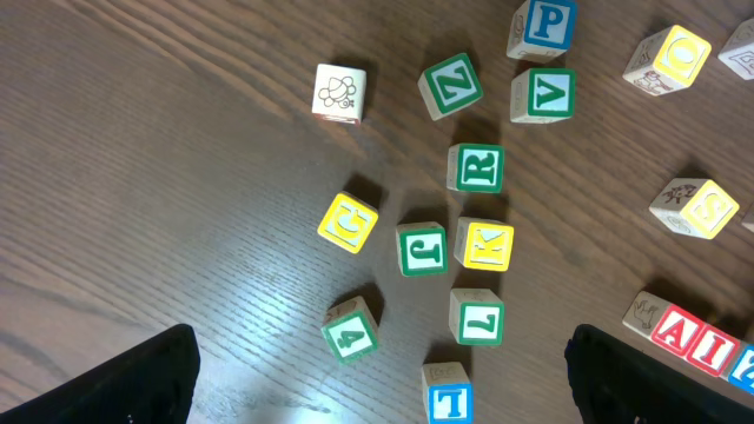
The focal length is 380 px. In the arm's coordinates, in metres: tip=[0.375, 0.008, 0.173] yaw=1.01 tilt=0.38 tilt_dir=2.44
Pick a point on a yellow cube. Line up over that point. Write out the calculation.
Yellow cube: at (349, 219)
Where the gripper would land: (364, 246)
Offset right in the image ≈ -0.011 m
Offset up in the image ≈ 0.017 m
Image right, in the arm's axes = (cos(yaw), sin(yaw)) = (cos(1.01), sin(1.01)) = (0.532, 0.847)
Image up, in the arm's axes = (-sin(yaw), cos(yaw)) = (-0.847, 0.532)
Move = offset right * image right + offset up * image up = -0.011 * (0.532, 0.847) + 0.017 * (-0.847, 0.532) = (-0.020, 0.000) m
New position = tip + move = (0.375, 0.008) + (-0.020, 0.000) = (0.355, 0.008) m
Distance to move = sqrt((-0.020)^2 + 0.000^2) = 0.02000 m
Lined up before moving (within 0.02 m)? 0.02000 >= 0.02, so no
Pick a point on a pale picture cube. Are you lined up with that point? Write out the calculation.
Pale picture cube: at (342, 81)
Where the gripper would land: (364, 246)
Offset right in the image ≈ -0.015 m
Offset up in the image ≈ 0.104 m
Image right, in the arm's axes = (cos(yaw), sin(yaw)) = (cos(1.01), sin(1.01)) = (0.532, 0.847)
Image up, in the arm's axes = (-sin(yaw), cos(yaw)) = (-0.847, 0.532)
Move = offset right * image right + offset up * image up = -0.015 * (0.532, 0.847) + 0.104 * (-0.847, 0.532) = (-0.096, 0.043) m
New position = tip + move = (0.375, 0.008) + (-0.096, 0.043) = (0.279, 0.051) m
Distance to move = sqrt((-0.096)^2 + 0.043^2) = 0.105 m
Lined up (within 0.02 m)? 0.105 >= 0.02, so no
